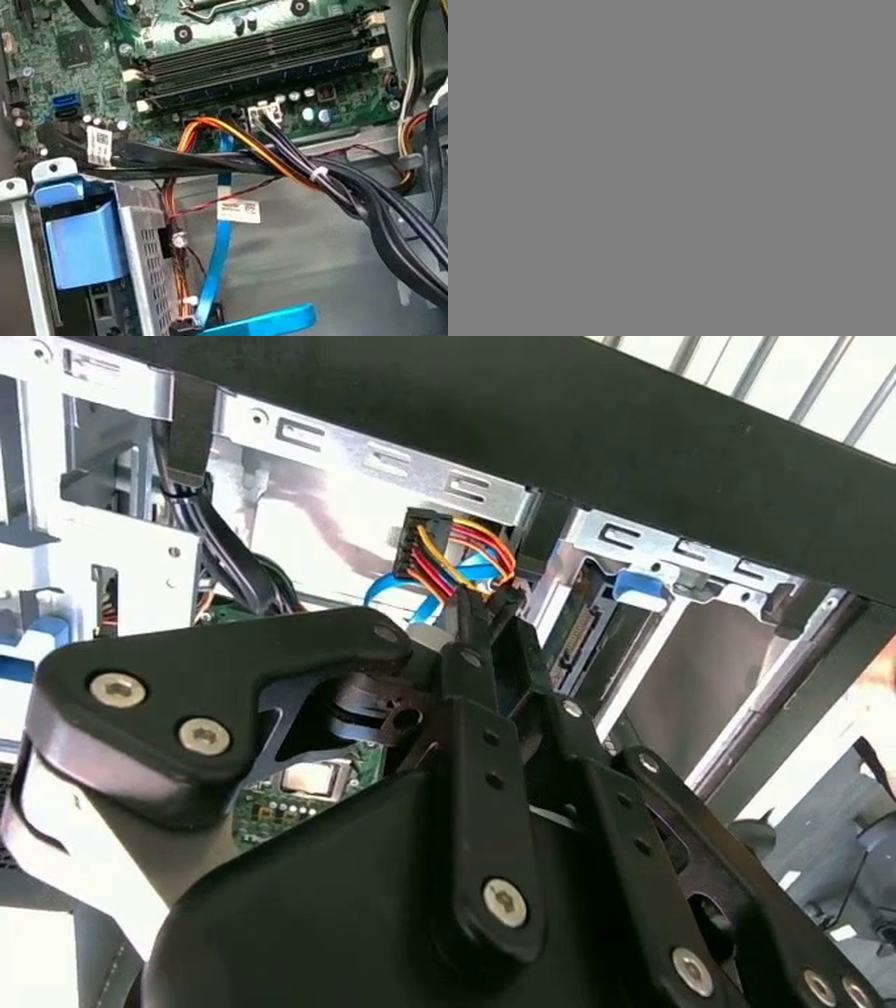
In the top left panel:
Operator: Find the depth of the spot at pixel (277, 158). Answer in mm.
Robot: 270mm.
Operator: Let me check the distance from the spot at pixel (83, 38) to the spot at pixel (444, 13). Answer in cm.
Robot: 22.0cm.
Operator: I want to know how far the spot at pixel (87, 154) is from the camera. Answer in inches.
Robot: 10.6in.
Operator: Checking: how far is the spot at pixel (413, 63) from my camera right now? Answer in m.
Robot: 0.320m.
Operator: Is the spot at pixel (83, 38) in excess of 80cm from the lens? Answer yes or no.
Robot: No.
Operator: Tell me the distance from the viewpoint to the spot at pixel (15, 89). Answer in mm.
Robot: 339mm.
